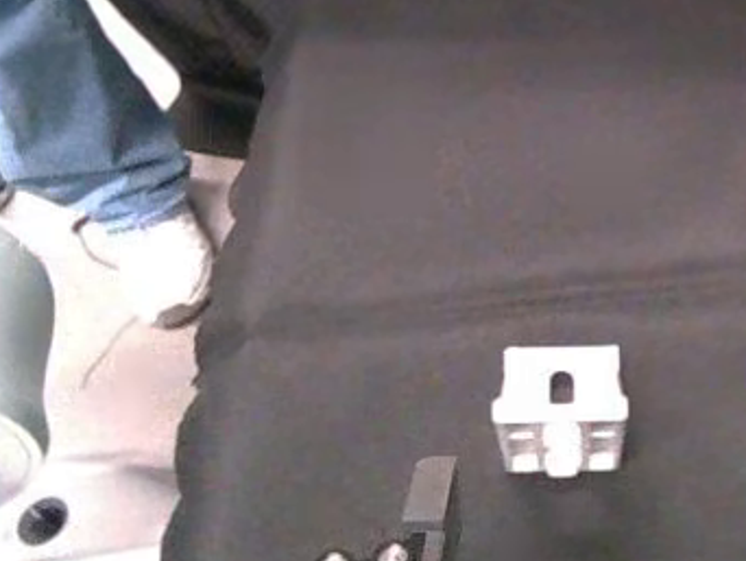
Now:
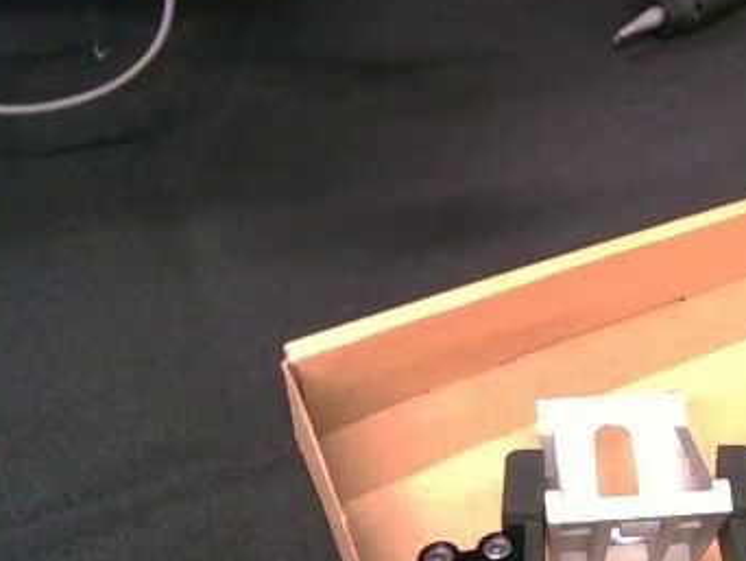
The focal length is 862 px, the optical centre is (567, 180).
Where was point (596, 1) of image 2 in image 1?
out of view
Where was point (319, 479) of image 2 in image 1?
out of view
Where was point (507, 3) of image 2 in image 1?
out of view
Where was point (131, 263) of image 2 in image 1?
out of view
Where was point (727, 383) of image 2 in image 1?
out of view
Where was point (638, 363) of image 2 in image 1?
out of view
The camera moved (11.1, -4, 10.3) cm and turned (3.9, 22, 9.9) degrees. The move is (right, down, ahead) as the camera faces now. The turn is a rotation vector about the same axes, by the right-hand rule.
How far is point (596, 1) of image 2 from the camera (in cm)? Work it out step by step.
In image 1: out of view, so can't triangulate
Estimated depth ≈ 40.8 cm
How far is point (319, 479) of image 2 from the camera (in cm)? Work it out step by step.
In image 1: out of view, so can't triangulate
Estimated depth ≈ 21.6 cm
